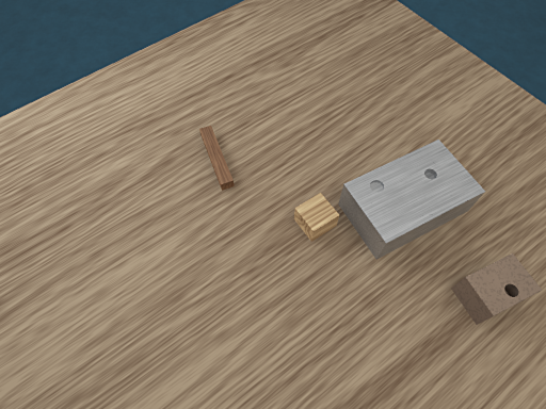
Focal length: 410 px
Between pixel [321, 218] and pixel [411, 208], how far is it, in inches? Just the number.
3.8
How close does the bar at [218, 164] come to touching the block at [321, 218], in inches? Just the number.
3.4
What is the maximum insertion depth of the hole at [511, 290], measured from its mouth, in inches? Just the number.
0.7
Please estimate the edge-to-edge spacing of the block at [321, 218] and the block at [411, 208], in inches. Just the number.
0.7
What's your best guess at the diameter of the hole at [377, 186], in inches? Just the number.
0.6
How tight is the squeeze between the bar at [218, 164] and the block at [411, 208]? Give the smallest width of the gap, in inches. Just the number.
5.2
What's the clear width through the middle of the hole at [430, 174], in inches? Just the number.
0.6
